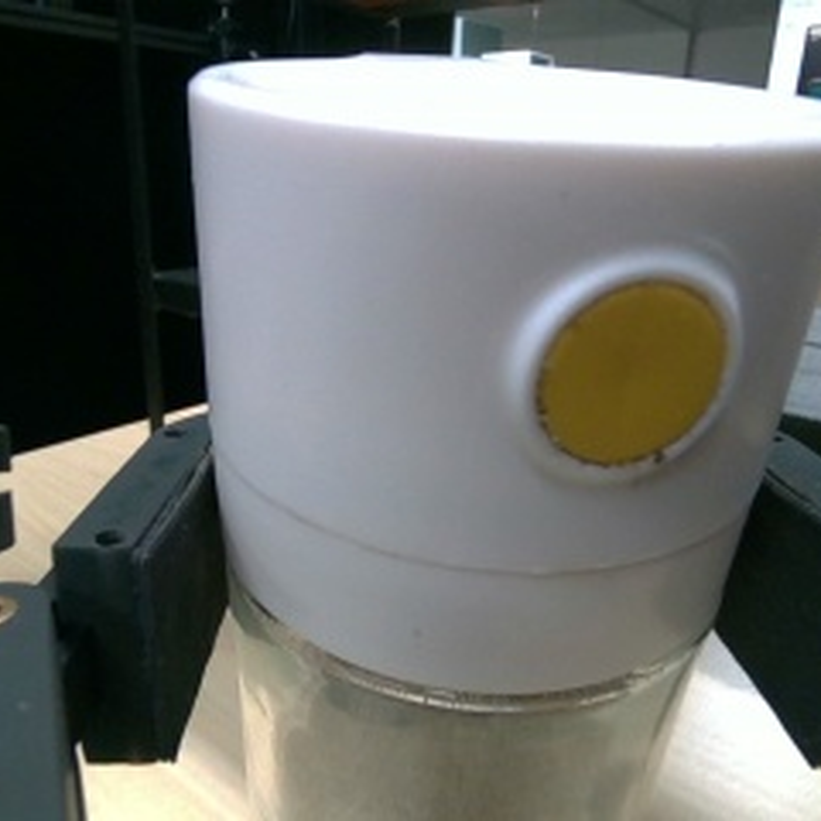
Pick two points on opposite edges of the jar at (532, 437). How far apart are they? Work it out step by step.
Actual span ≈ 5.3 cm
Edges: (213, 437), (767, 437)
Span in the image = 767 - 213 = 554 px
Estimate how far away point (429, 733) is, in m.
0.072
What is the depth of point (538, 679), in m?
0.069
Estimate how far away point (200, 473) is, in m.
0.084
